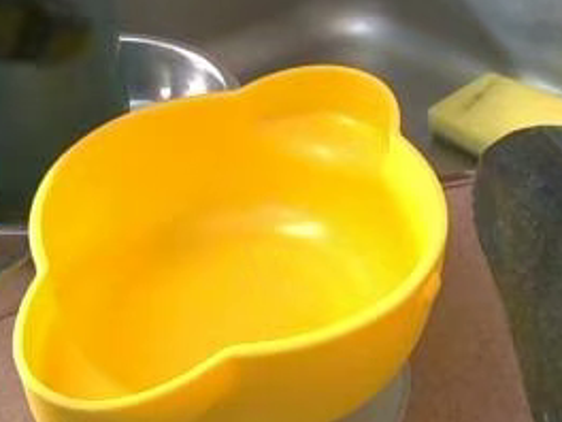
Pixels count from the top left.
the yellow bowl near (237, 271) depth from viewpoint:
27 cm.
the point at (26, 325) z-depth:
20 cm.
estimated 3D distance, the yellow bowl near (237, 271) to the point at (254, 1):
50 cm.
depth reading for the point at (407, 352):
22 cm.
range to the point at (326, 3):
75 cm.
the point at (122, 391) depth (from camera):
21 cm.
straight-line distance the point at (122, 391) to the point at (316, 233):
9 cm.
